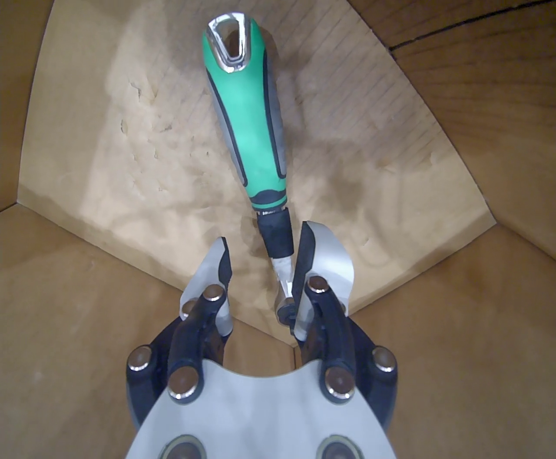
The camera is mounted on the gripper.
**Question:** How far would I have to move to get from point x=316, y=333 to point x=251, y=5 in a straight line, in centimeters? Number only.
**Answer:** 14.7

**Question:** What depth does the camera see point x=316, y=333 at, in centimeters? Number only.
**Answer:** 7.5

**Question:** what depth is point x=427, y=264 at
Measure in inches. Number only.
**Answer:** 7.2

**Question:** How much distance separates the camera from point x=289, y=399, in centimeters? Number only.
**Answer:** 6.2

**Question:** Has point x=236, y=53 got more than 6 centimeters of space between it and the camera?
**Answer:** Yes

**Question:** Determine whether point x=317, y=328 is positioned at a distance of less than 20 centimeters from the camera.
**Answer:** Yes

